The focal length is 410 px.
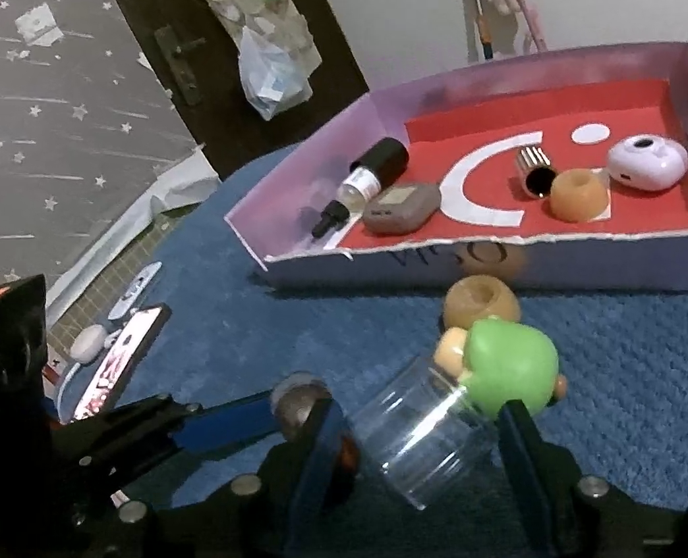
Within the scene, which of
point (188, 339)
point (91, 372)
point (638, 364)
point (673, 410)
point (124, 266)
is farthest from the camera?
point (124, 266)

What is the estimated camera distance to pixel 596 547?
49mm

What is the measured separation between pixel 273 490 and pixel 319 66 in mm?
1506

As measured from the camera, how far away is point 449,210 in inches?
10.73

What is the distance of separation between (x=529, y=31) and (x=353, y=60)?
70.4cm

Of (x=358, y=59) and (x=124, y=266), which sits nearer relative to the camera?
(x=124, y=266)

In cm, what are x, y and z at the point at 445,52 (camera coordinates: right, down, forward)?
(33.4, -84.1, 128.1)

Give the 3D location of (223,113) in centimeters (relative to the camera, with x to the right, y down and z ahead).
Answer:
(-36.1, -47.4, 106.3)

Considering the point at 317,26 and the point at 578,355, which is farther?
the point at 317,26

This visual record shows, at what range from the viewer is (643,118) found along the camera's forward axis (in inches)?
9.42

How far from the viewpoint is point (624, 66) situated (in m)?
0.24

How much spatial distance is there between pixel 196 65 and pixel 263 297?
3.237ft

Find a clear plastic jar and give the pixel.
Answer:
[424, 443]

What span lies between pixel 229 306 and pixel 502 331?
0.805 feet

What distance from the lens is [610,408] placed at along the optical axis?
119mm

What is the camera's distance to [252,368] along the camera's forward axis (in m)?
0.25

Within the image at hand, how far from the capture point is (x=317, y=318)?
25.3 cm

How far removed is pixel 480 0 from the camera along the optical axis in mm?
1017
